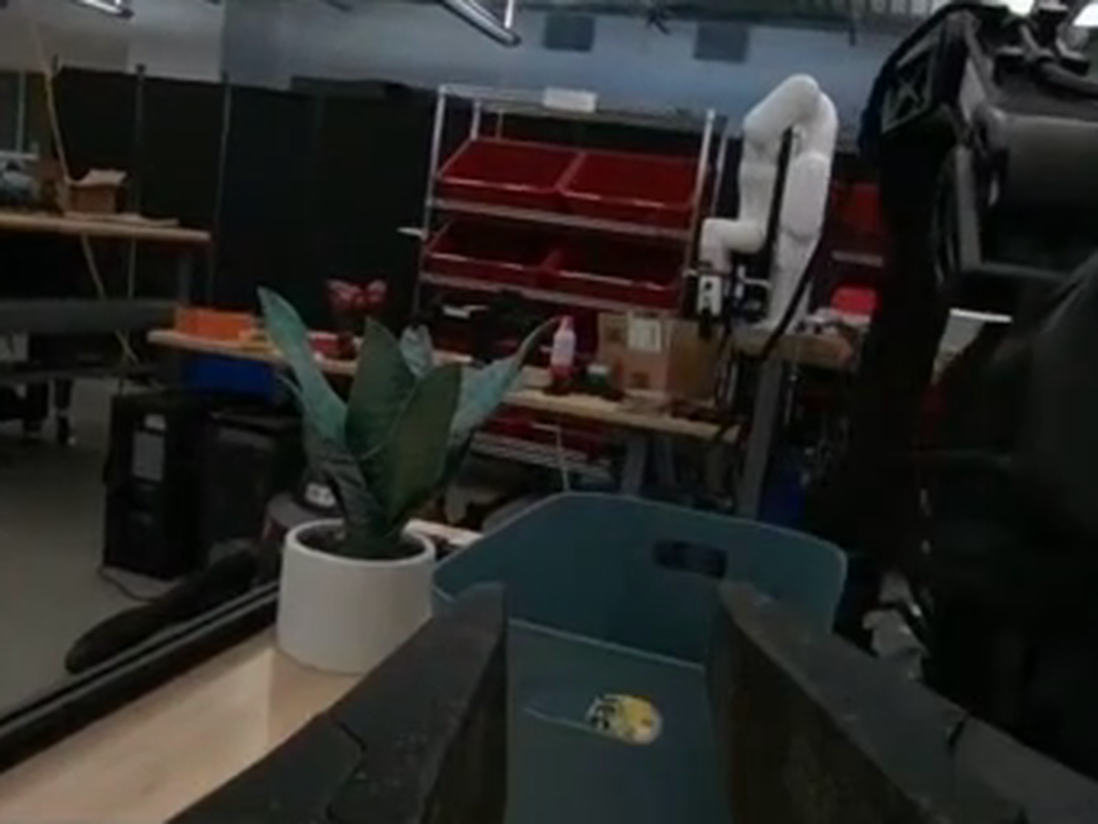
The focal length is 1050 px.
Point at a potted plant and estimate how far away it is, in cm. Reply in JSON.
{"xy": [388, 436], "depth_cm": 64.4}
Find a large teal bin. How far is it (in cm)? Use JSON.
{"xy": [610, 564], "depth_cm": 69.7}
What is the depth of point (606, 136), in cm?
450.2
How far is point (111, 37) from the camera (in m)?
5.121
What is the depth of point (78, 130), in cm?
442.9
